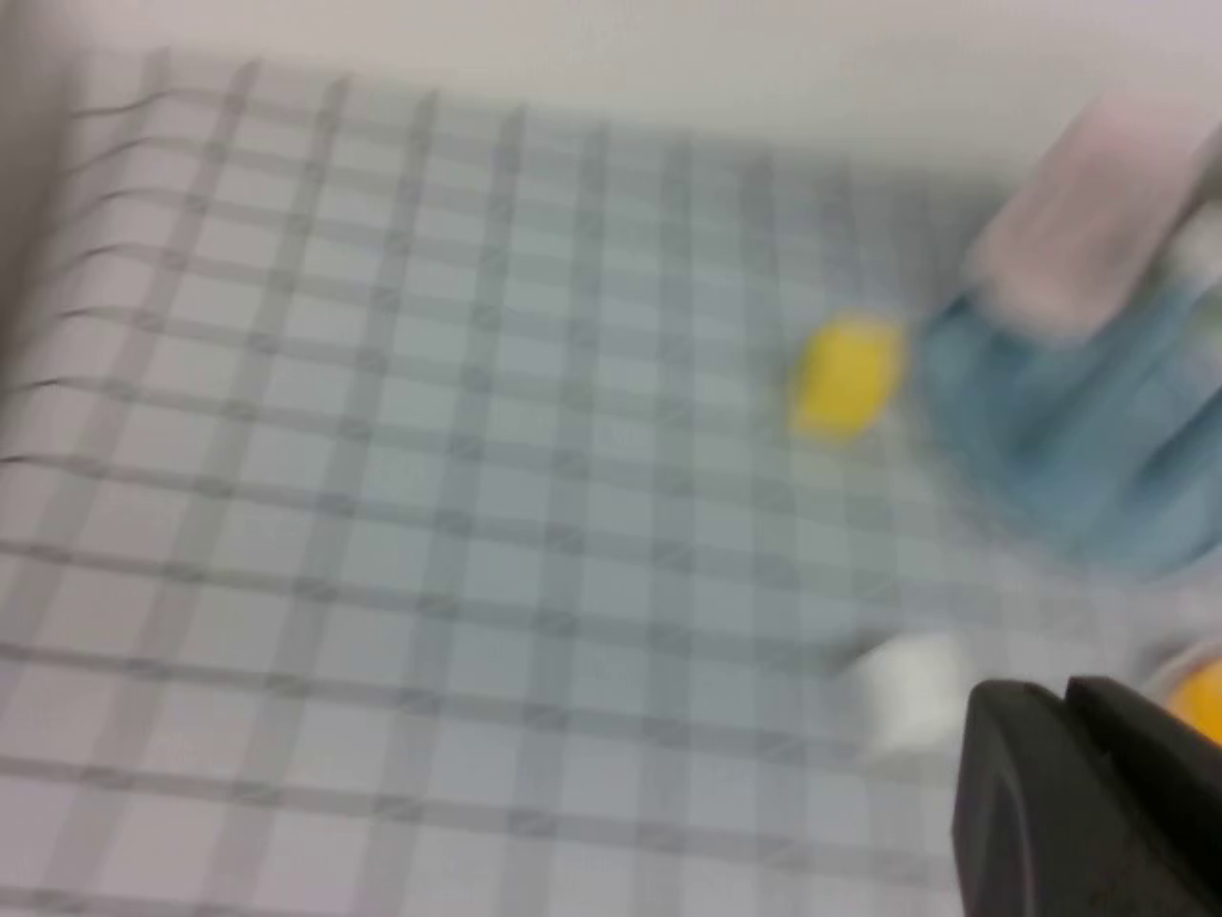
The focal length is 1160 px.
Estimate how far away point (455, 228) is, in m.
0.679
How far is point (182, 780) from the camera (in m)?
0.440
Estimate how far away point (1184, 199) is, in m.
0.536
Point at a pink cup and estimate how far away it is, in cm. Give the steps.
Position in the image: (1089, 232)
Edges: (1040, 162), (1154, 255)
Size in pixels = √((1154 - 1040)² + (255 - 162)²) = 147 px
Physical size ≈ 7.1 cm
Depth = focal length · physical size / size in pixels = 1160 · 7.1 / 147 = 56.0 cm
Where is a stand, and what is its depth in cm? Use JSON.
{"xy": [1089, 451], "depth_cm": 64.4}
